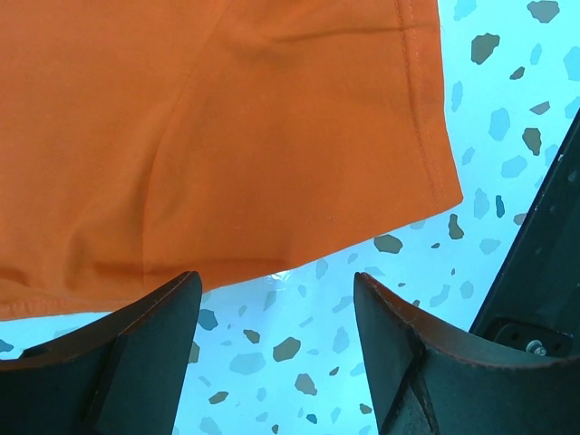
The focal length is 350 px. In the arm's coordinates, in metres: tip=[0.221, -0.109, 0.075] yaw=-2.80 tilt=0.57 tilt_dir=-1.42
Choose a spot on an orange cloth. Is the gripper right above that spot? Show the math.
Orange cloth: at (234, 140)
Going straight down, the gripper lands at: (266, 230)
Error right in the picture: about -0.018 m
Error up in the picture: about 0.052 m
Picture right, in the arm's axes = (cos(yaw), sin(yaw)) = (cos(-2.80), sin(-2.80)) = (-0.942, -0.335)
Picture up, in the arm's axes = (-sin(yaw), cos(yaw)) = (0.335, -0.942)
Move = error right * picture right + error up * picture up = -0.018 * (-0.942, -0.335) + 0.052 * (0.335, -0.942) = (0.034, -0.043) m
Target = tip + move = (0.221, -0.109) + (0.034, -0.043) = (0.255, -0.152) m
Distance to move = sqrt(0.034^2 + (-0.043)^2) = 0.055 m
Lined up (within 0.02 m)? 0.055 >= 0.02, so no
